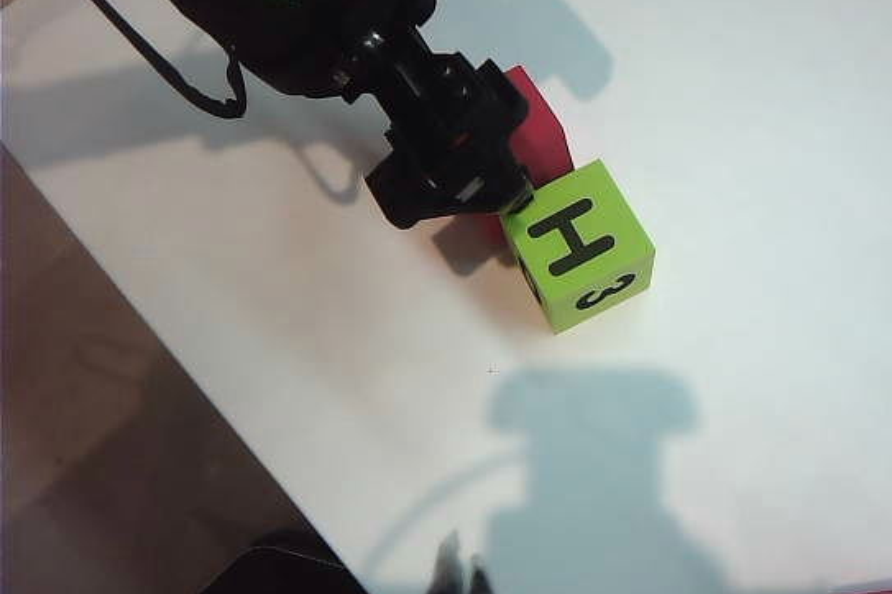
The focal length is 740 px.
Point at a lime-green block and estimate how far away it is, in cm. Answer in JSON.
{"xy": [582, 246], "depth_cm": 31.7}
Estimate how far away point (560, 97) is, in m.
0.398
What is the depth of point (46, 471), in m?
1.149
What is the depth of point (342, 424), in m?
0.353
